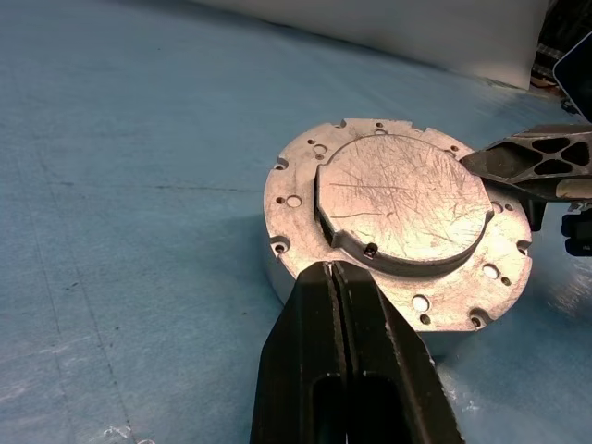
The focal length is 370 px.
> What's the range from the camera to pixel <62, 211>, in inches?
That's 5 in.
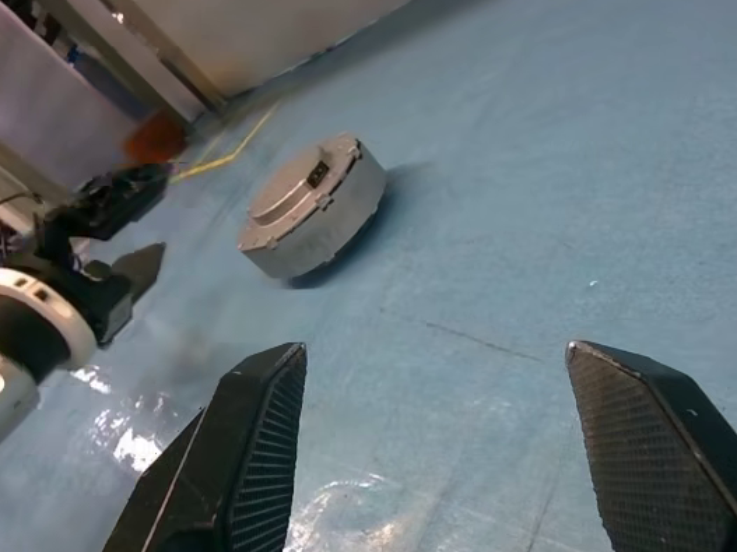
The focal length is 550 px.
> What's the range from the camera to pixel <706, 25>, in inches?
That's 11 in.
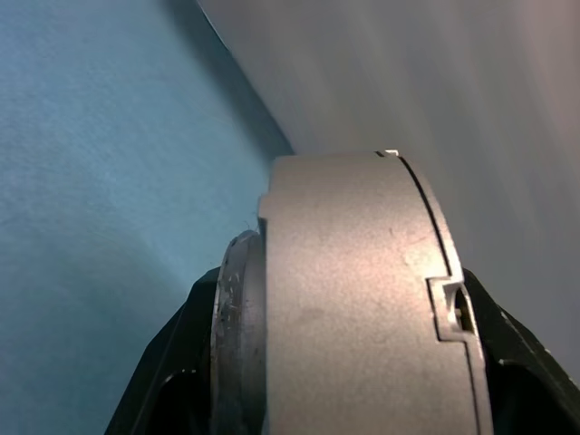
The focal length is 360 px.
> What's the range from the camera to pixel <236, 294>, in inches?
That's 3 in.
